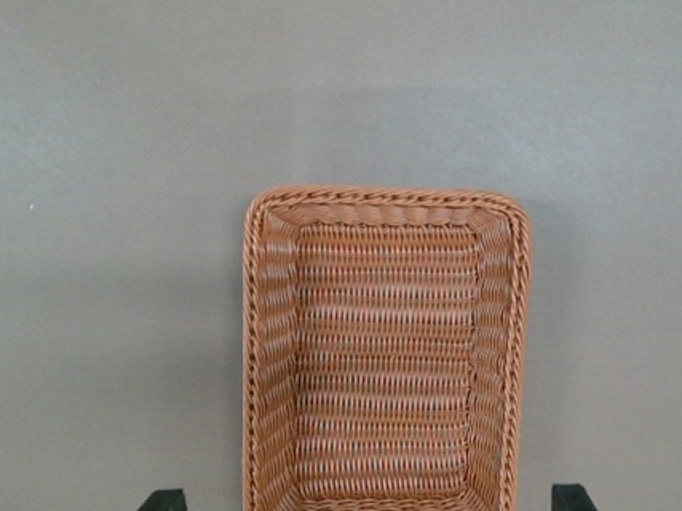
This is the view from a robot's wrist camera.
Give me the range from the camera to the point at (53,232).
[1] 61.6 cm
[2] 108.5 cm
[1] 61.6 cm
Please report the distance between the lens and the point at (122,344).
[1] 29.7 cm
[2] 61.9 cm
[2] 61.9 cm
Would you say the point at (158,126) sits under 130 cm away from the camera?
[1] Yes
[2] No
[1] Yes
Depth of the point at (345,238) from the viewer?
[1] 58.3 cm
[2] 155.8 cm
[3] 95.3 cm
[4] 35.6 cm
[1] 58.3 cm
Does the point at (142,387) sit beyond the 100 cm mark from the camera?
[1] Yes
[2] No
[2] No
What is the distance between the camera and the point at (350,72)?
[1] 56.9 cm
[2] 8.9 cm
[3] 30.6 cm
[4] 16.5 cm
[1] 56.9 cm
